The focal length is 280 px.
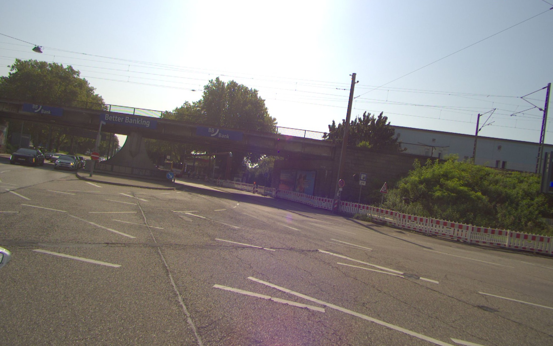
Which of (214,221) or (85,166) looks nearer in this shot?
(214,221)

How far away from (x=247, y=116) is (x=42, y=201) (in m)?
55.9

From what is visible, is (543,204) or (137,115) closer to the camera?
(543,204)

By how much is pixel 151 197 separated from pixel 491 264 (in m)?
15.8

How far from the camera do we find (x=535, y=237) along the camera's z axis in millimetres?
16049

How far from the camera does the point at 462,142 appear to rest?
52.0m

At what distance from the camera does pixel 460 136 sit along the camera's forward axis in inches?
2051

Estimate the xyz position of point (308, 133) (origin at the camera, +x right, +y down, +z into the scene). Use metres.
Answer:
(3.12, -4.65, 29.02)

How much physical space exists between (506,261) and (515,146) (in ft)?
169

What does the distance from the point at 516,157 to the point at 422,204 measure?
1744 inches

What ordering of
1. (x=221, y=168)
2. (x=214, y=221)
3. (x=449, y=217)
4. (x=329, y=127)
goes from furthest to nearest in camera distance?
(x=221, y=168) > (x=329, y=127) > (x=449, y=217) > (x=214, y=221)

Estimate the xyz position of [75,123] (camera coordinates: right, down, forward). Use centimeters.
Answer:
(-2480, -677, 3492)

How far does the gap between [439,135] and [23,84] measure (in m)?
82.1

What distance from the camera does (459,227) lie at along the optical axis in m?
16.7

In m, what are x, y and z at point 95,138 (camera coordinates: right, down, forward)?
(-46.89, -10.34, 73.03)

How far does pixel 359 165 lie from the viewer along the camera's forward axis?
92.8ft

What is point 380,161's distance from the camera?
28063mm

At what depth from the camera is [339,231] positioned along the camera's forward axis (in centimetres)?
1355

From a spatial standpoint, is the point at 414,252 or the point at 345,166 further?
the point at 345,166

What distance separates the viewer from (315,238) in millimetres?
10088

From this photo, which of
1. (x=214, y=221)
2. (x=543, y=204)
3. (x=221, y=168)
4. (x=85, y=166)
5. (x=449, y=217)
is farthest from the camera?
(x=221, y=168)

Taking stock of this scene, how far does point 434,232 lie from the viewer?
1768cm

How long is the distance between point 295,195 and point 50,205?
925 inches
